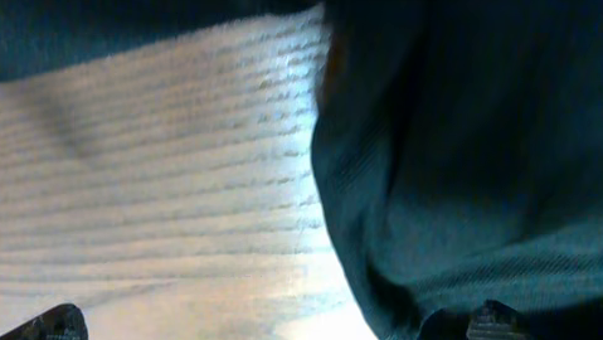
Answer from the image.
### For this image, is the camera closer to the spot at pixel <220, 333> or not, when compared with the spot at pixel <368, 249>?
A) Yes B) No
B)

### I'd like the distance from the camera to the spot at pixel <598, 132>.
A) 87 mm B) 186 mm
A)

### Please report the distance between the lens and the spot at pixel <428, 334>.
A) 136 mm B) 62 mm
A)

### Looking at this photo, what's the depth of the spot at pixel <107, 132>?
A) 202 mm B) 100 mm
B)

